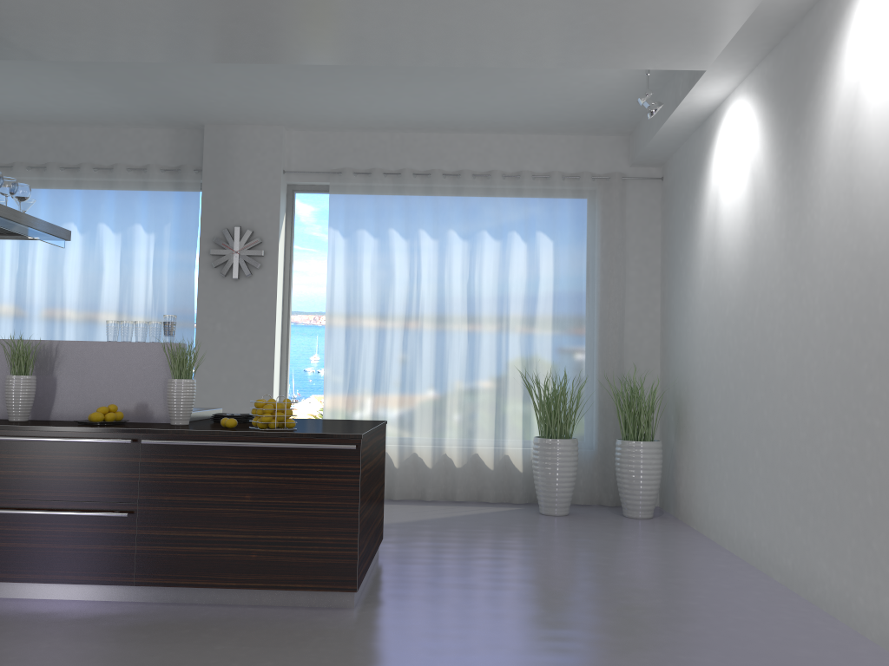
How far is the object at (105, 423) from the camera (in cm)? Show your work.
Endpoints: (76, 423), (129, 422)
True span ≈ 27.6 cm
Span in pixels = √((129 - 76)² + (423 - 422)²) = 53 px
Focal length ≈ 770 px
Distance = focal length × true span / span in pixels = 770 × 27.6 / 53 = 401.0 cm
